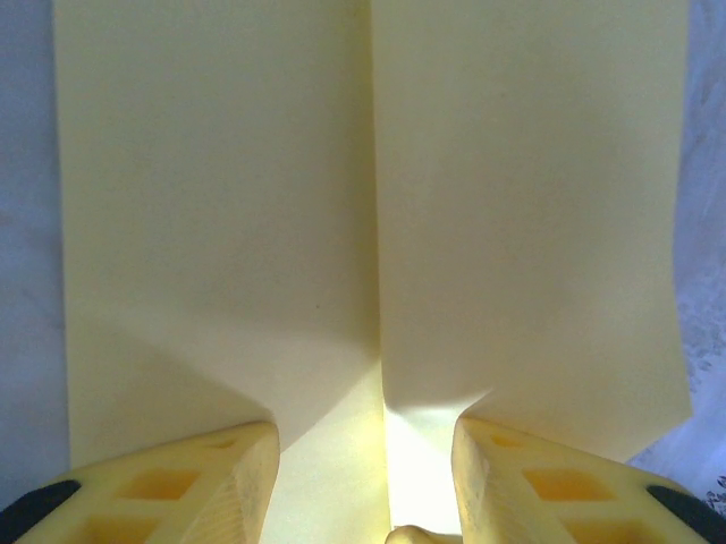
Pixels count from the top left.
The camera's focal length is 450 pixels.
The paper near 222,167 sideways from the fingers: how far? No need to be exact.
Left 0.02 metres.
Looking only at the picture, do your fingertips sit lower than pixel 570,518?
No.
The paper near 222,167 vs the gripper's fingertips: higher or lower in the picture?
Higher.
